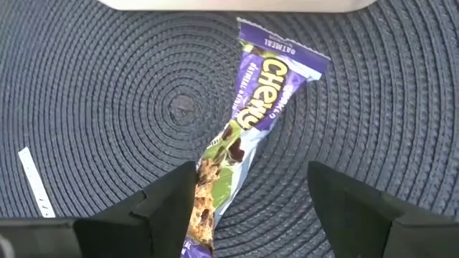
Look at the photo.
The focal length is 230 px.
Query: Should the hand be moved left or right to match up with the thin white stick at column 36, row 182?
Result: I'd say left.
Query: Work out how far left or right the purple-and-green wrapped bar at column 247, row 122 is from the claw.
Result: 0.3 centimeters left, approximately.
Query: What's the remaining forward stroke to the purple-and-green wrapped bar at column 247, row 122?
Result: I'd say 0.7 centimeters.
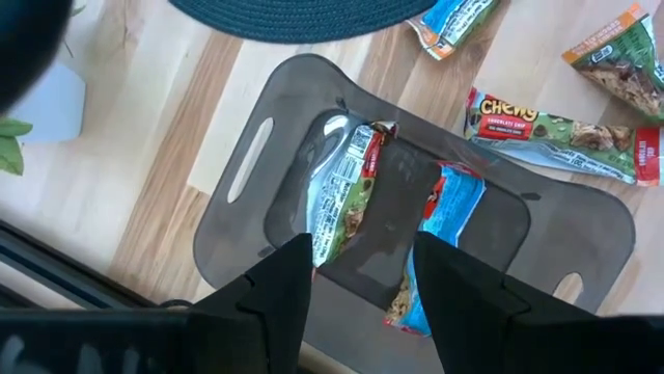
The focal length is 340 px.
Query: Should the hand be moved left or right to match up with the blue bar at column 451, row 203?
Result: I'd say right.
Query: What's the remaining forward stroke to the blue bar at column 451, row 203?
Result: I'd say 10.1 centimeters.
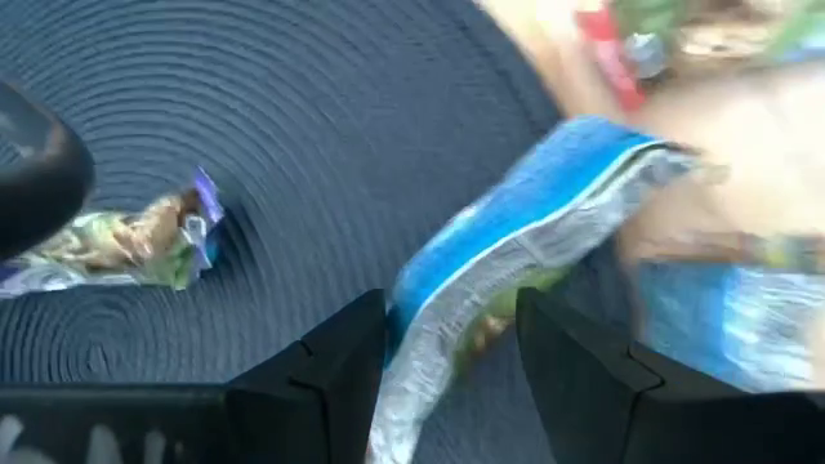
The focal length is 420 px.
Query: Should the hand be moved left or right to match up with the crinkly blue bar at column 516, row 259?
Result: I'd say right.
